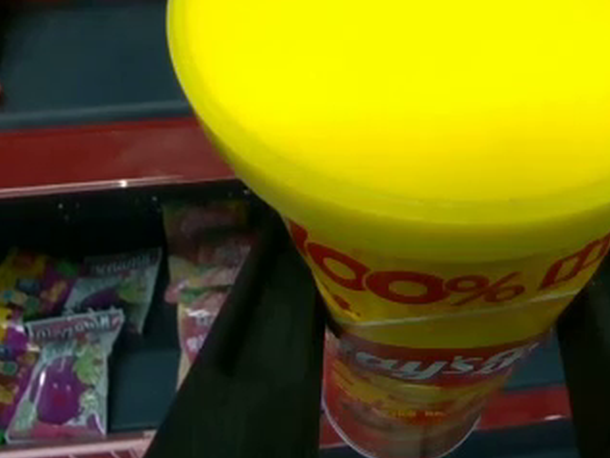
**Question:** i need the depth for the spot at pixel x=522, y=449
(in cm)
**Answer:** 102.9 centimetres

**Question:** Estimate the distance from the camera to the spot at pixel x=201, y=245. (in cm)
**Answer:** 84.6 centimetres

**Question:** How far away does the spot at pixel x=129, y=14 sit from the point where this was shot in cm?
**Answer:** 48.6 centimetres

